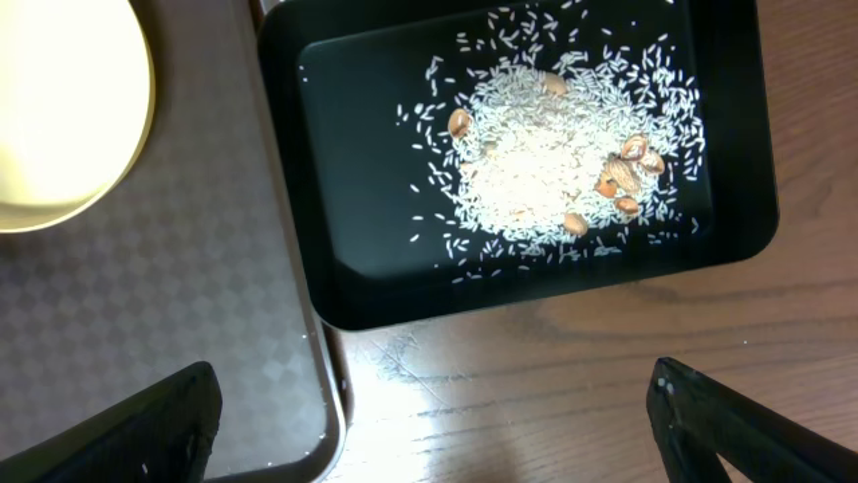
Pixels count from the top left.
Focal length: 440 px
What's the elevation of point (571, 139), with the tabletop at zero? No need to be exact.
~0 centimeters.
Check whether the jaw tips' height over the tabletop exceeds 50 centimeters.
No.
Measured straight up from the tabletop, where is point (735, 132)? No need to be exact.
~2 centimeters.
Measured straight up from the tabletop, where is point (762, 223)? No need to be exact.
~3 centimeters.
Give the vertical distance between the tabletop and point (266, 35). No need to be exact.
~3 centimeters.
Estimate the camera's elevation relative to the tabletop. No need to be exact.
~28 centimeters.
